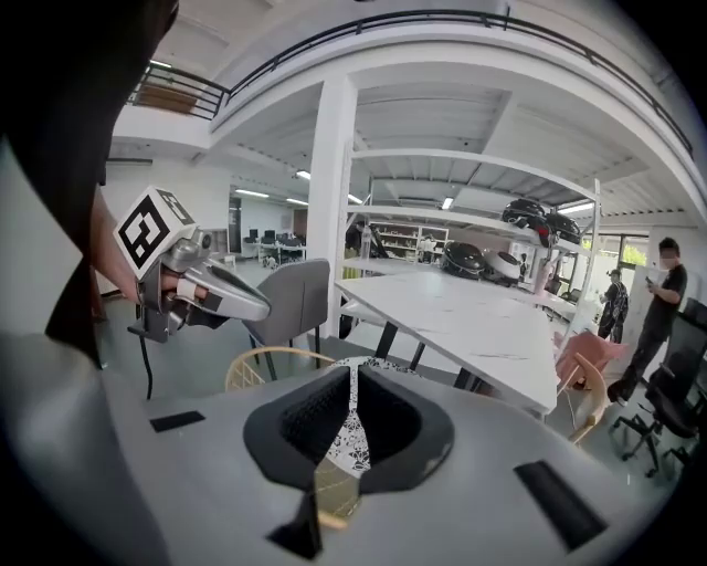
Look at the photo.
the spot at <458, 295> vs the spot at <350, 308> nearer camera: the spot at <458, 295>
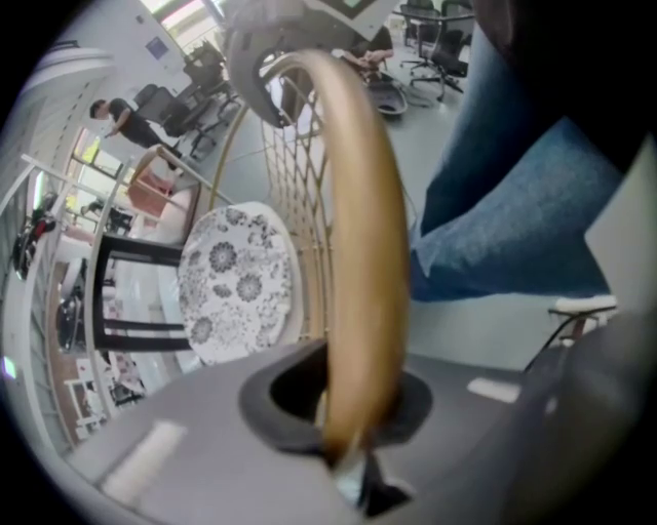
the spot at <246, 333> vs the spot at <360, 235> nearer camera: the spot at <360, 235>
